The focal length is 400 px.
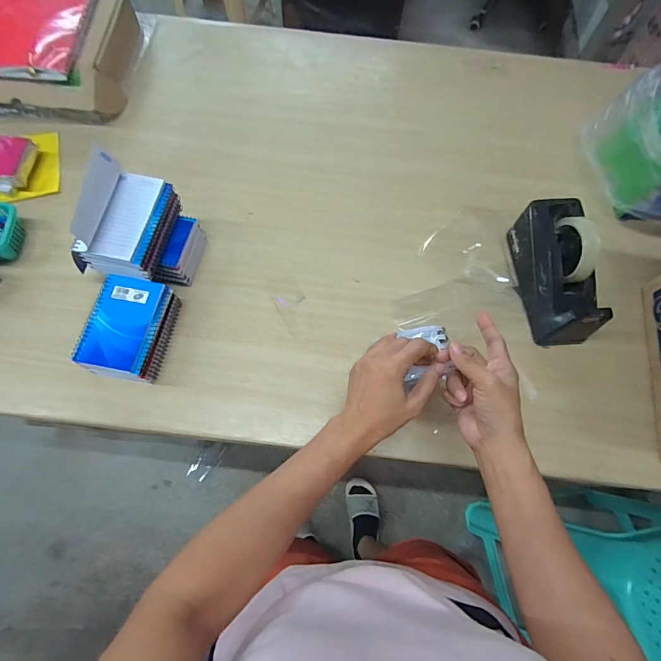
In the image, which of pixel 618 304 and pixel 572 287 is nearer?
pixel 572 287

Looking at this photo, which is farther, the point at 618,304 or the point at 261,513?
the point at 618,304

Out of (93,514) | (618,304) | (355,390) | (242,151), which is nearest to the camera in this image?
(355,390)

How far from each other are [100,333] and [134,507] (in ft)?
3.821

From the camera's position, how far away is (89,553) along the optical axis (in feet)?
4.605

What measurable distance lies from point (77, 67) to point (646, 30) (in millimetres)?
2302

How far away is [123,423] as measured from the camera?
0.559 metres

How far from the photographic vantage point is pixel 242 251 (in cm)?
66.2

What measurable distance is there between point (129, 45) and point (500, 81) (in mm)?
768

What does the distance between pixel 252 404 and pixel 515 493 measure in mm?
350

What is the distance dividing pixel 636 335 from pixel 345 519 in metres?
1.042

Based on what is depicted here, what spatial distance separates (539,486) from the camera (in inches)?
14.19

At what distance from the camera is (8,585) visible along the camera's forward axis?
137.4cm

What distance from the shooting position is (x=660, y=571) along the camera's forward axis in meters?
0.777

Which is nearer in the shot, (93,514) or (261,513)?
(261,513)

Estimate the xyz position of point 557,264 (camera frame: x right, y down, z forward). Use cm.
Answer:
(32.6, -9.5, 57.9)

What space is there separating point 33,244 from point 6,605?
1.406 meters

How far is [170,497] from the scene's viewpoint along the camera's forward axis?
1.437 m

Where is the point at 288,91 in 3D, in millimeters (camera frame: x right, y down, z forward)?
(-86, -488, 823)

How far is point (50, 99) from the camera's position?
0.744 m

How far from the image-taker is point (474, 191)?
2.515 feet

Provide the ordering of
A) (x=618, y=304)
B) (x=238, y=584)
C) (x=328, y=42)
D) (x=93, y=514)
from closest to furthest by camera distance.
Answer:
1. (x=238, y=584)
2. (x=618, y=304)
3. (x=328, y=42)
4. (x=93, y=514)

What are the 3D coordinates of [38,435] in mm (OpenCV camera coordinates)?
(-1074, 387, 1481)
